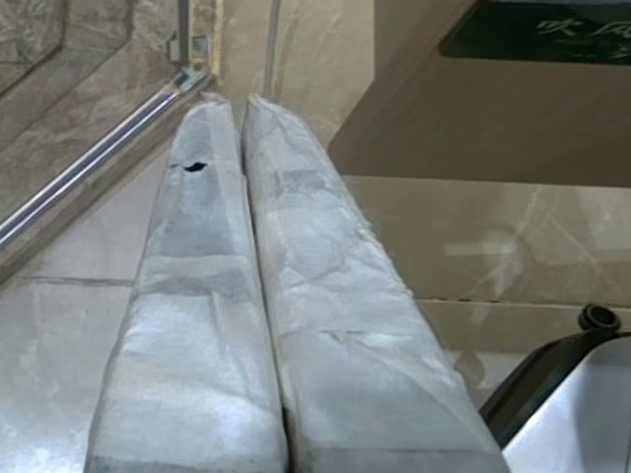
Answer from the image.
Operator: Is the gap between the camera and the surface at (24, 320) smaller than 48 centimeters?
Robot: no
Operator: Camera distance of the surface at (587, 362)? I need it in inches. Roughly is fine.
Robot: 17 inches
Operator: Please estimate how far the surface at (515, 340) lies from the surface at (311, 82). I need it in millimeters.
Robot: 264 millimeters
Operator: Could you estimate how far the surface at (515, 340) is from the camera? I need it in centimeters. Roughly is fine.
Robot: 69 centimeters
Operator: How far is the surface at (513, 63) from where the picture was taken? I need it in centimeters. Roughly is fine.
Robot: 30 centimeters
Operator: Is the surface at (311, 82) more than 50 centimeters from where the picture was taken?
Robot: yes
